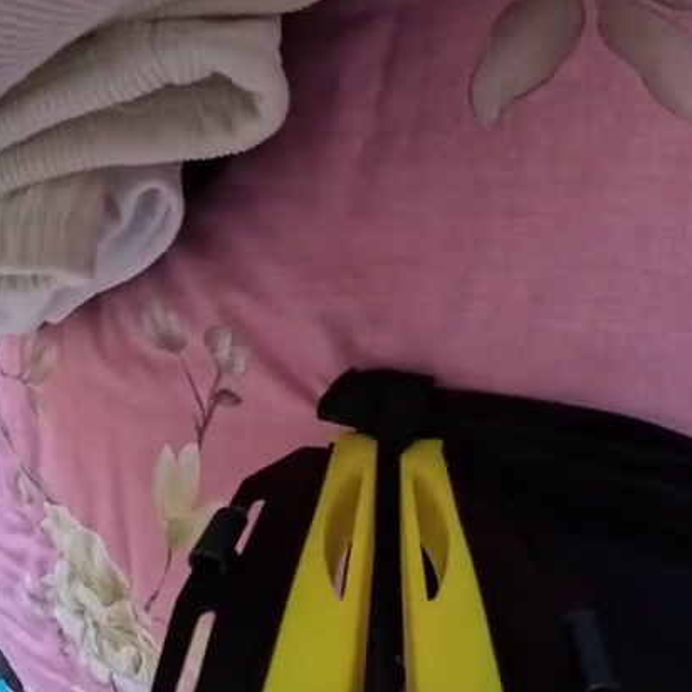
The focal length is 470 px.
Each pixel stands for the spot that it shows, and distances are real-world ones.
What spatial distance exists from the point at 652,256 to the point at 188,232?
21.9cm

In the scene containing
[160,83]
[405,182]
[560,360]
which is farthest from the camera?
[405,182]

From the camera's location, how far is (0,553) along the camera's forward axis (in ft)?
1.544

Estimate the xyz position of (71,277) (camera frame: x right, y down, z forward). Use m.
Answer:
(-0.091, -0.025, 0.146)

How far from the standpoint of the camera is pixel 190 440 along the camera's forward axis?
25.6cm

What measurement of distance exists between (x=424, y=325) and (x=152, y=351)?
0.172 metres

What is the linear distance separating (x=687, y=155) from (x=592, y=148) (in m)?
0.035

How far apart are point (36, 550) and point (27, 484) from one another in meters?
0.079

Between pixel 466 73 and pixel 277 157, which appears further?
pixel 277 157

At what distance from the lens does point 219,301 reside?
0.787 feet

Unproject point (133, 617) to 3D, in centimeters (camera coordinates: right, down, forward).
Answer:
(-17.9, 20.9, 32.2)

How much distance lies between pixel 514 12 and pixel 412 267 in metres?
0.118

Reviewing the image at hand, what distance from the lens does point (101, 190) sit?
14.5 centimetres

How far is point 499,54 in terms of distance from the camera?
0.168 metres

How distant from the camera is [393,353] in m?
0.191

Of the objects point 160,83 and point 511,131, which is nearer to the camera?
point 160,83

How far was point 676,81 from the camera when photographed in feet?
0.445

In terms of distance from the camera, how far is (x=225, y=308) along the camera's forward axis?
238 millimetres

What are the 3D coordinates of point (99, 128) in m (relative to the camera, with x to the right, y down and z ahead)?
(-0.073, -0.065, 0.125)

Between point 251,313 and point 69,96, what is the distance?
133mm

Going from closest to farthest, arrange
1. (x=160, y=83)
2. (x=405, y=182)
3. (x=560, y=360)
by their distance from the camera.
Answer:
(x=160, y=83)
(x=560, y=360)
(x=405, y=182)

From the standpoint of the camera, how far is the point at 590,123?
15.2 centimetres

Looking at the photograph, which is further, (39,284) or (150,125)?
(39,284)
